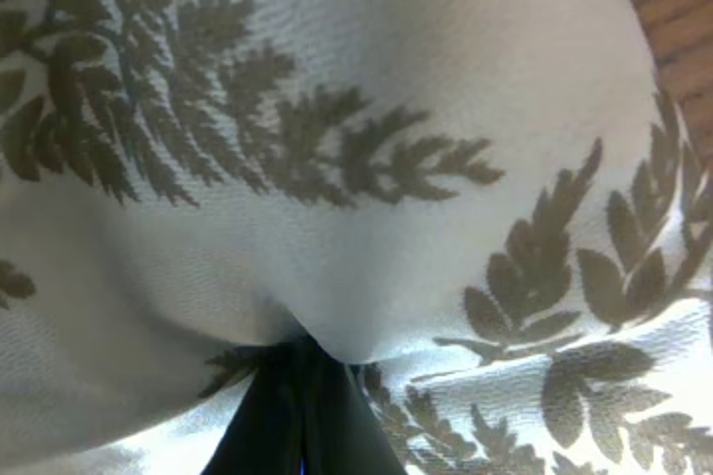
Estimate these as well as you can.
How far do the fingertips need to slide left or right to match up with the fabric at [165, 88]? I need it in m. It comes to 0.015 m left.
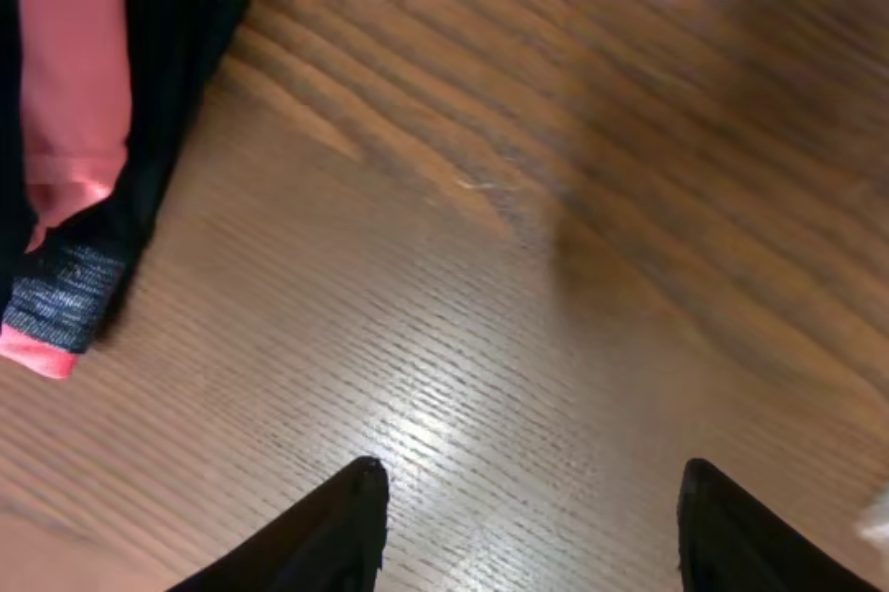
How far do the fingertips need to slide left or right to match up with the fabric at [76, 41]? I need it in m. It comes to 0.117 m left.
